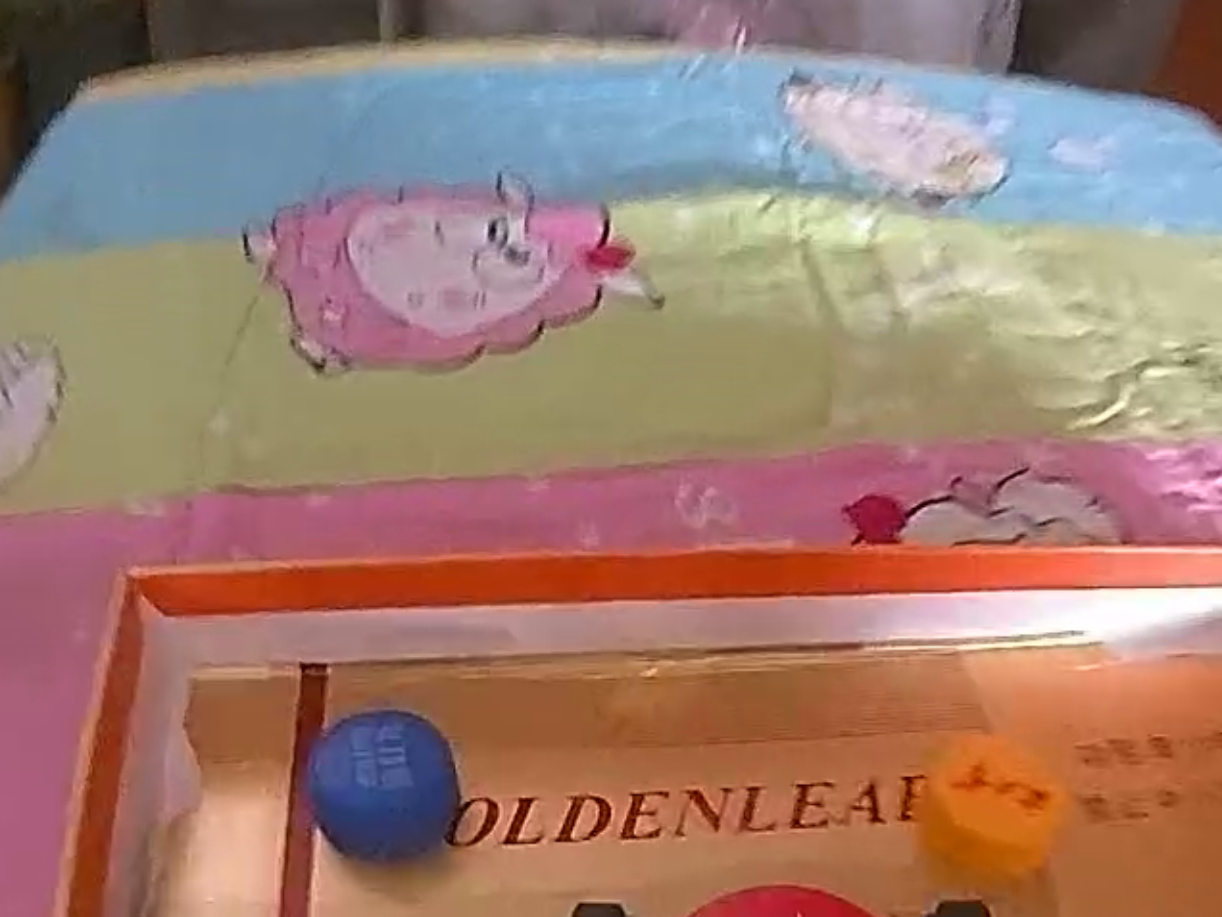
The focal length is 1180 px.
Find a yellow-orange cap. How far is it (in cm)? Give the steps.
Position in the image: (986, 810)
Edge pixels: (922, 784), (1051, 849)
Apparent size = √((1051 - 922)² + (849 - 784)²) = 144 px
Real size ≈ 3.0 cm
Depth = focal length × real size / apparent size = 1180 × 3.0 / 144 = 24.6 cm
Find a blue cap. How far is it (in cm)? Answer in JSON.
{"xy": [383, 783], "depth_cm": 21.6}
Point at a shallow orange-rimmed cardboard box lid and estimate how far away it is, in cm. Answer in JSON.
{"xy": [102, 827], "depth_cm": 19.0}
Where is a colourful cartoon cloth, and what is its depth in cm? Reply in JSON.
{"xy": [608, 287], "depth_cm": 35.3}
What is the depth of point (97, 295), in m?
0.32
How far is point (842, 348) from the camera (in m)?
0.35
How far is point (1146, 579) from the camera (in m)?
0.27
